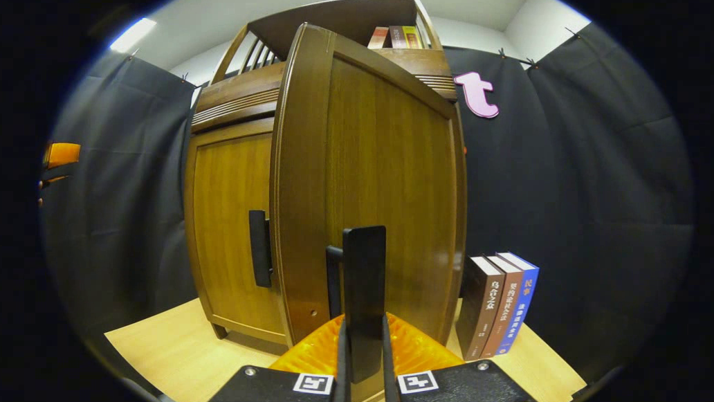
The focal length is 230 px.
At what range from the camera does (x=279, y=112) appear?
0.13 metres

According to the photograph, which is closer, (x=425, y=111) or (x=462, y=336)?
(x=425, y=111)

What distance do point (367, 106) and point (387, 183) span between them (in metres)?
0.09

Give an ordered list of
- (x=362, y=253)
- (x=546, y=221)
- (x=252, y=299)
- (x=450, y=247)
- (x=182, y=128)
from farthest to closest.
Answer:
(x=182, y=128), (x=546, y=221), (x=252, y=299), (x=450, y=247), (x=362, y=253)

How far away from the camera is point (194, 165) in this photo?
38.2cm

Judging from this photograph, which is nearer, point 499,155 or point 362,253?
point 362,253

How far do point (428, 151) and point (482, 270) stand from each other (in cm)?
33.1

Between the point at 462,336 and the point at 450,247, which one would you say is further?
the point at 462,336

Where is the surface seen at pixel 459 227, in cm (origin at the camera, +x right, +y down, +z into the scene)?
(17.0, 4.8, 33.7)

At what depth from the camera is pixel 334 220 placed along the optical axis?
0.16m

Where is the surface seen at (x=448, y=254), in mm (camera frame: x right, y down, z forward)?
(147, 97, 323)

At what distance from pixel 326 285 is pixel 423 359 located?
0.310ft

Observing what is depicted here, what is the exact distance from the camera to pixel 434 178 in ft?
0.93

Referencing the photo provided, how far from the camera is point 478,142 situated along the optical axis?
0.82m

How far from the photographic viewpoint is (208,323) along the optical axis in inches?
20.30

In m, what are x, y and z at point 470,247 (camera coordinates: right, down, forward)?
(0.472, 0.214, 0.818)

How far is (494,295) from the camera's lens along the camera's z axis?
1.169ft

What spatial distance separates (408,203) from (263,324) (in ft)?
1.40

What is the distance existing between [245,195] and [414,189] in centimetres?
30.1

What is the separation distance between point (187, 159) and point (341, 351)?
0.52 meters

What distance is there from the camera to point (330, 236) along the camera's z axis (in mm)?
157

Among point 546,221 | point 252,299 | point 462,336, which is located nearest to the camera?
point 252,299

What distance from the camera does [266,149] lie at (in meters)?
0.36
